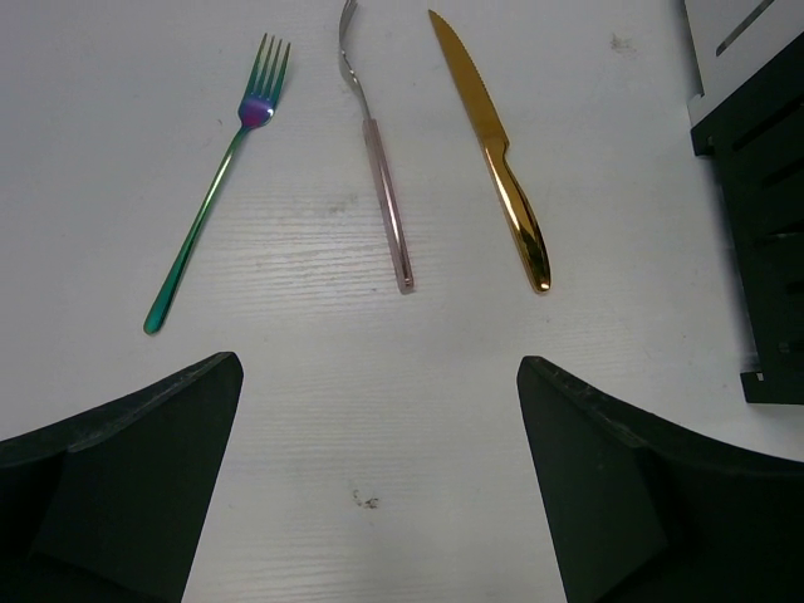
[request] Of the slim utensil @ (378, 160) and the fork @ (260, 97), which would the gripper's fingertips have to travel a shorter distance to reach?
[reply] slim utensil
[request] In the picture, would the gold knife @ (484, 118) be moved right or left to get to the fork @ (260, 97)?
[reply] left
[request] Would moving the gripper ahead by 10 centimeters carry its fingertips past the gold knife @ (484, 118)? Reply YES or NO.
[reply] NO
